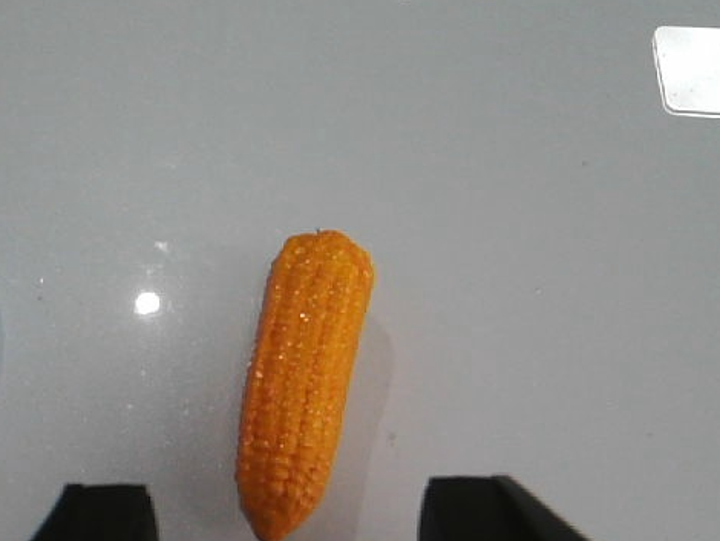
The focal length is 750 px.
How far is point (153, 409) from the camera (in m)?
0.336
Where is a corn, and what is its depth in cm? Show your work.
Location: (322, 279)
Endpoints: (249, 375), (345, 396)
Apparent size = sqrt((345 - 249)**2 + (396 - 375)**2) = 98 px
Actual size ~ 3.9 cm
Depth = focal length * actual size / apparent size = 750 * 3.9 / 98 = 29.8 cm
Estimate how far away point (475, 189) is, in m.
0.389
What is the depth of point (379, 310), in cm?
35.6
